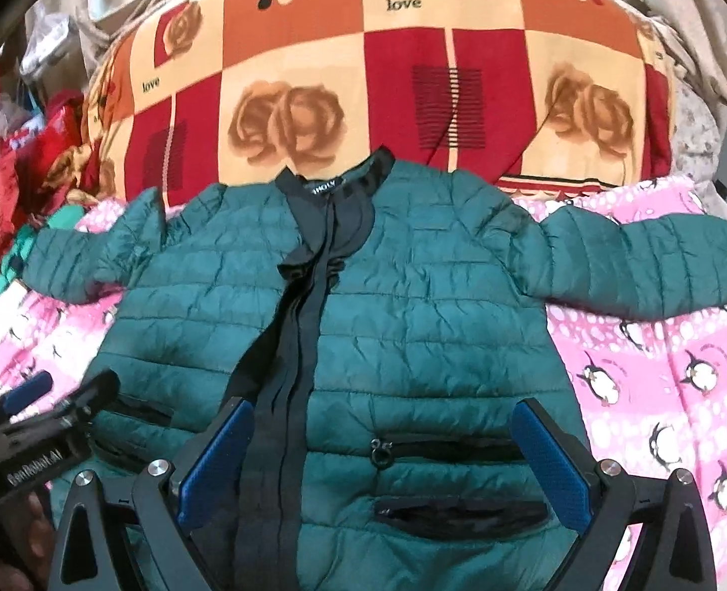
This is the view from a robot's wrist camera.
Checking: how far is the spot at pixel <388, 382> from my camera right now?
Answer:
From the look of it, the spot at pixel <388, 382> is 207 mm from the camera.
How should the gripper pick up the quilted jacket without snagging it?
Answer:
Pinch a fabric fold, avoiding the zippers.
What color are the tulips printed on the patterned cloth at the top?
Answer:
They're brown roses, not tulips.
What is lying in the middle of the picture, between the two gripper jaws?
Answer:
It is a puffy garment with long sleeves, spread out flat.
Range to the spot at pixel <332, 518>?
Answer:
Along the camera's viewing axis, the spot at pixel <332, 518> is 147 mm out.
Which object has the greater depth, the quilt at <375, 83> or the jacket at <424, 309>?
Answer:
Of the quilt at <375, 83> and the jacket at <424, 309>, the more distant from the viewpoint is the quilt.
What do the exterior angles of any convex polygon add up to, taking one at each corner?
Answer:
They always add up to 360 degrees.
